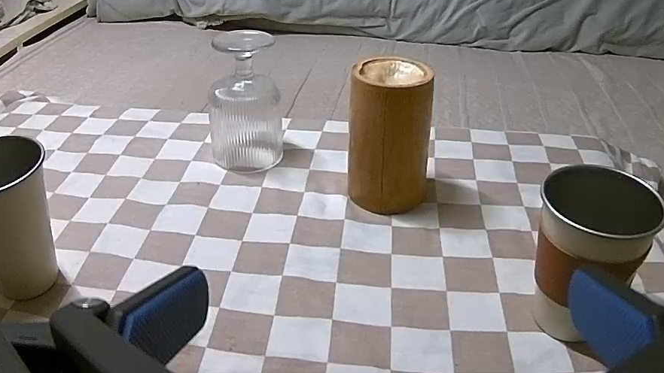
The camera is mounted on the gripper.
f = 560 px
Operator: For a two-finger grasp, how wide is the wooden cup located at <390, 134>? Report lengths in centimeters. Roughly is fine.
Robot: 7 cm
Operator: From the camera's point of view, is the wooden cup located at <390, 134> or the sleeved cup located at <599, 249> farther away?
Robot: The wooden cup
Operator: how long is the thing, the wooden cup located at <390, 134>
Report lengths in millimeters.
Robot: 134 mm
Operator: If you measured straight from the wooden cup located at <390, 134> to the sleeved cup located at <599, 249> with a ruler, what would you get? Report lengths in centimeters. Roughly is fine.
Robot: 20 cm
